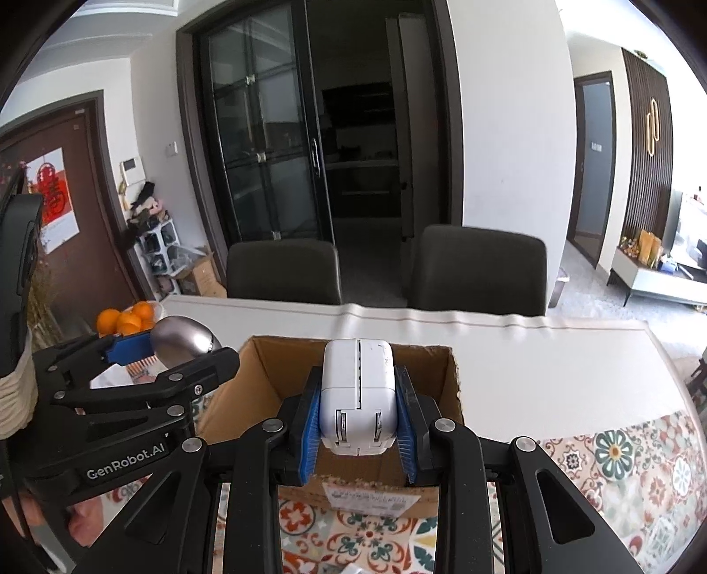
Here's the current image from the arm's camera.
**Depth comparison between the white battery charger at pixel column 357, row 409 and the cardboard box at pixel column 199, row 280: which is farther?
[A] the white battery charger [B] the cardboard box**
B

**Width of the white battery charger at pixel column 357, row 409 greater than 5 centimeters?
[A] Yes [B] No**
B

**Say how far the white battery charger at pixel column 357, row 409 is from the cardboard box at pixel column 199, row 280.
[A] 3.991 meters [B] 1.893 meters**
B

